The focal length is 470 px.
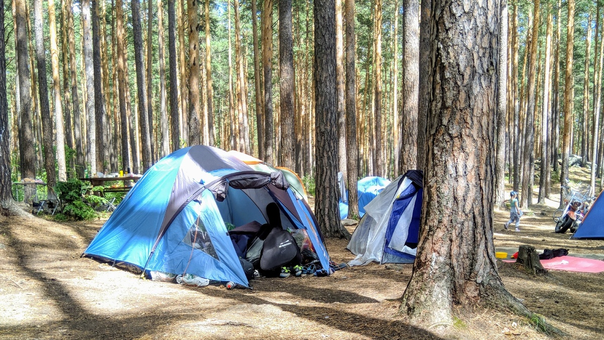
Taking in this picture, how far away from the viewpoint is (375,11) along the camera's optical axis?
26.1 metres

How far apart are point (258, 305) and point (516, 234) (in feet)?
29.4

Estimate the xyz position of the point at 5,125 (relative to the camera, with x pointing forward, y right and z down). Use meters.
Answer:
(8.62, -5.41, -0.82)

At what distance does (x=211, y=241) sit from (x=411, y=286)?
10.8ft

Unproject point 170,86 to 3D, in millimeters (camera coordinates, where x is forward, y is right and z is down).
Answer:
(17859, -4966, -3164)

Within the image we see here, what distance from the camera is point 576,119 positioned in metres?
61.2

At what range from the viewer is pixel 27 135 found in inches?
506

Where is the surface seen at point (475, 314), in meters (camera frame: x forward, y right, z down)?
(3.64, 1.34, 1.11)

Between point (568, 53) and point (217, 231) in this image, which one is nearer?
point (217, 231)

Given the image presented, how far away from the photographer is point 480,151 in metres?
3.65

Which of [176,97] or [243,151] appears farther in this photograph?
[243,151]

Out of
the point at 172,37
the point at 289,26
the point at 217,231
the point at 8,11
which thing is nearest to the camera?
the point at 217,231

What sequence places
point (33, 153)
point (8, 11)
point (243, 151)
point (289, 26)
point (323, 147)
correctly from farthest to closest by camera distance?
point (8, 11), point (243, 151), point (33, 153), point (289, 26), point (323, 147)

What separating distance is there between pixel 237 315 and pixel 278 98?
34.5 m

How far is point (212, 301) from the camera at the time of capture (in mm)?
5211

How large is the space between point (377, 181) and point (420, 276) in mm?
11798

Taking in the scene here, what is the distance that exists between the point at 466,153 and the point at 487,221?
584 mm

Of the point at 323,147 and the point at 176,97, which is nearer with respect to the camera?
the point at 323,147

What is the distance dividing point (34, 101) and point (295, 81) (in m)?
17.0

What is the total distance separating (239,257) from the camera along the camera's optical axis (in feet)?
23.0

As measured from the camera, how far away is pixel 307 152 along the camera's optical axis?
29.2 m

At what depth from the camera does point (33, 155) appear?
1341 cm

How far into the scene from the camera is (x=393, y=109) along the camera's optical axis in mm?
26438
